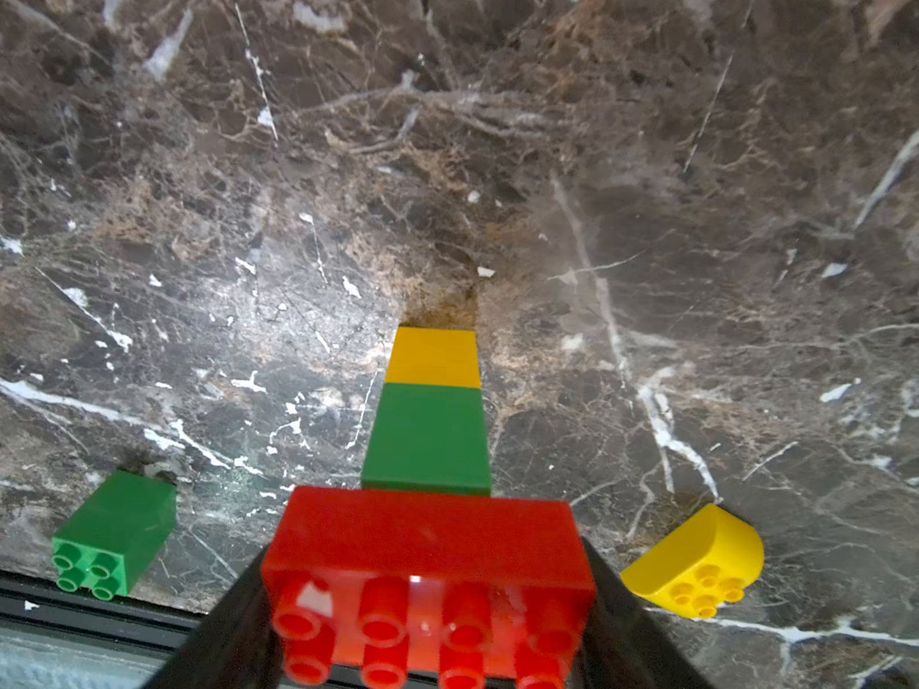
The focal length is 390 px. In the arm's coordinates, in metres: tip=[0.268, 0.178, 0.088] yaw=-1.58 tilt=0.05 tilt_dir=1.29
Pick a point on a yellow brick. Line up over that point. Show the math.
Yellow brick: at (434, 356)
Going straight down, the gripper lands at: (428, 561)
Error right in the image ≈ 0.000 m
Error up in the image ≈ 0.022 m
Image right, in the arm's axes = (cos(yaw), sin(yaw)) = (cos(-1.58), sin(-1.58)) = (-0.009, -1.000)
Image up, in the arm's axes = (-sin(yaw), cos(yaw)) = (1.000, -0.009)
Move = error right · image right + error up · image up = 0.000 · (-0.009, -1.000) + 0.022 · (1.000, -0.009) = (0.022, 0.000) m
Goal = tip + move = (0.268, 0.178) + (0.022, 0.000) = (0.290, 0.178) m
Distance to move = √(0.022² + 0.000²) = 0.022 m
Lined up before moving (within 0.02 m)? 0.022 ≥ 0.02, so no
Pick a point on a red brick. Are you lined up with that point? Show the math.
Red brick: at (429, 554)
Going straight down, the gripper lands at: (428, 561)
Error right in the image ≈ 0.001 m
Error up in the image ≈ 0.019 m
Image right, in the arm's axes = (cos(yaw), sin(yaw)) = (cos(-1.58), sin(-1.58)) = (-0.009, -1.000)
Image up, in the arm's axes = (-sin(yaw), cos(yaw)) = (1.000, -0.009)
Move = error right · image right + error up · image up = 0.001 · (-0.009, -1.000) + 0.019 · (1.000, -0.009) = (0.019, -0.001) m
Goal = tip + move = (0.268, 0.178) + (0.019, -0.001) = (0.287, 0.177) m
Distance to move = √(0.019² + (-0.001)²) = 0.019 m
Lined up (within 0.02 m)? 0.019 < 0.02, so yes
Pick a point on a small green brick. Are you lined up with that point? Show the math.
Small green brick: at (113, 532)
Going straight down, the gripper lands at: (428, 561)
Error right in the image ≈ -0.148 m
Error up in the image ≈ -0.067 m (as if seen from straight overhead; perspective puts the point's pixel above the landing spot)
Image right, in the arm's axes = (cos(yaw), sin(yaw)) = (cos(-1.58), sin(-1.58)) = (-0.009, -1.000)
Image up, in the arm's axes = (-sin(yaw), cos(yaw)) = (1.000, -0.009)
Move = error right · image right + error up · image up = -0.148 · (-0.009, -1.000) + (-0.067) · (1.000, -0.009) = (-0.066, 0.149) m
Goal = tip + move = (0.268, 0.178) + (-0.066, 0.149) = (0.202, 0.327) m
Distance to move = √((-0.066)² + 0.149²) = 0.163 m
Lined up (within 0.02 m)? 0.163 ≥ 0.02, so no
